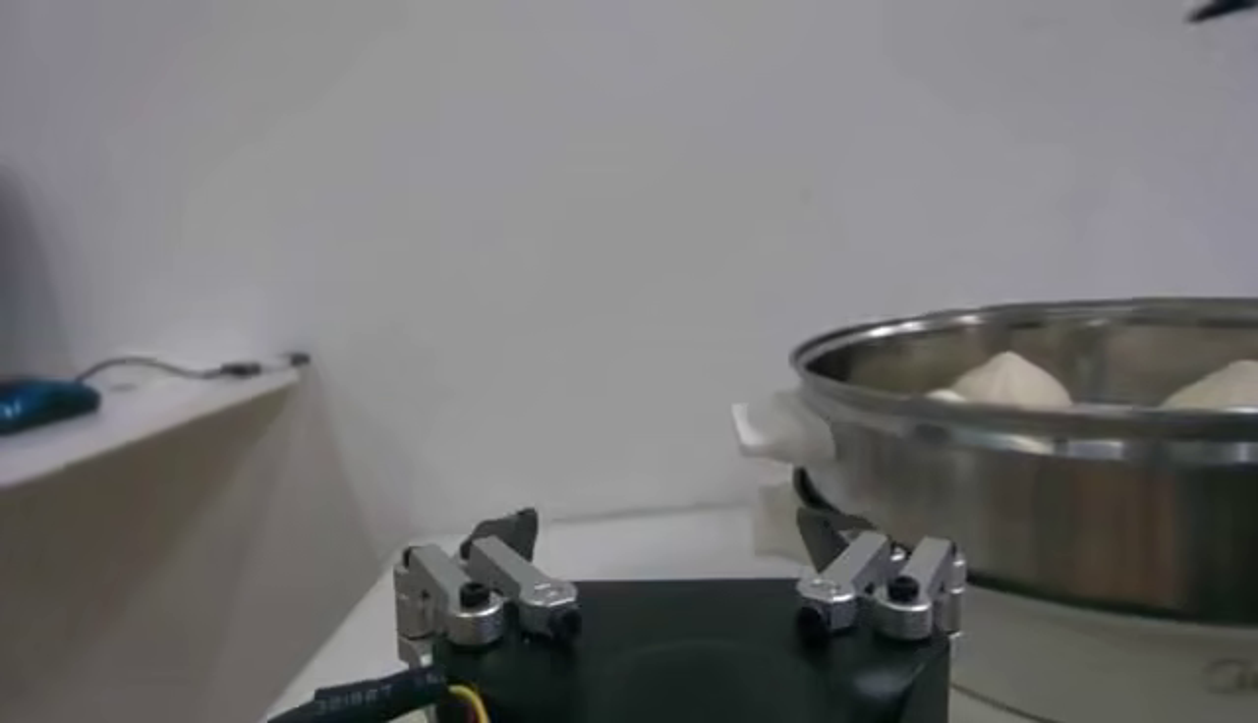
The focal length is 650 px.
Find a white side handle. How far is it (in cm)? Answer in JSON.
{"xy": [779, 431], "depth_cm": 32.2}
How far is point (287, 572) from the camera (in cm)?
73.9
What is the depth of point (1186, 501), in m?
0.21
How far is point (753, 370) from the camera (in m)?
0.69
